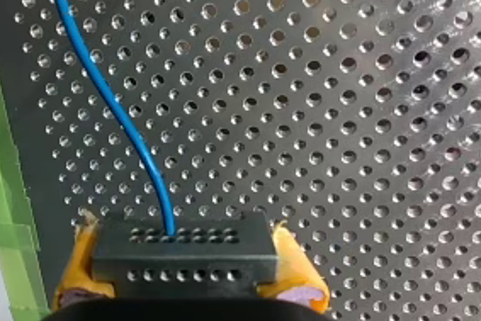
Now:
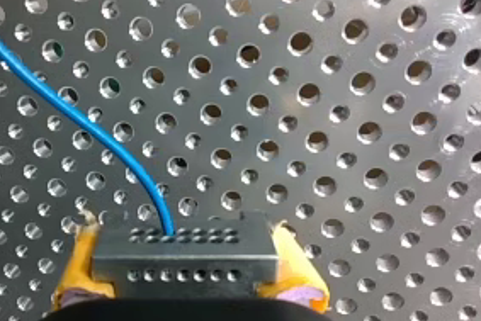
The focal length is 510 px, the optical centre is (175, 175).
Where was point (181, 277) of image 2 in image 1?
moved
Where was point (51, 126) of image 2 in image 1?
[148, 125]
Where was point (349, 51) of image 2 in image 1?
[342, 108]
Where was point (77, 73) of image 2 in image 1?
[170, 96]
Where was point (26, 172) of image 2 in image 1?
[126, 151]
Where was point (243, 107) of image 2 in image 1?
[273, 131]
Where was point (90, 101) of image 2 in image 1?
[176, 113]
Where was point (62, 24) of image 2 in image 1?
[166, 65]
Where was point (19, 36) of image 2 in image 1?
[137, 68]
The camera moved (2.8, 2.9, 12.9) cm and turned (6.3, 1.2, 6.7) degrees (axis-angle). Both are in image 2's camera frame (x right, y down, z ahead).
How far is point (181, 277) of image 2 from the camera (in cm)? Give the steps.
In image 1: it moved, so can't triangulate
Estimated depth ≈ 10.9 cm
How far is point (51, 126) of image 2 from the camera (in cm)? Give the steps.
In image 1: (148, 125)
Lens distortion: small
With the camera's turn undone = (148, 125) rotated by (-6.3, -1.2, -6.7) degrees = (135, 185)
Disparity in x = 135 - 51 = 84 px
Pixels from centre = 135 - 175 = -40 px
Depth = (focal length * move right - pixels from centre * move ahead) / disparity = (510 * 2.8 - (-40) * 12.9) / 84 = (1428 - (-516)) / 84 = 1944 / 84 = 23.1 cm
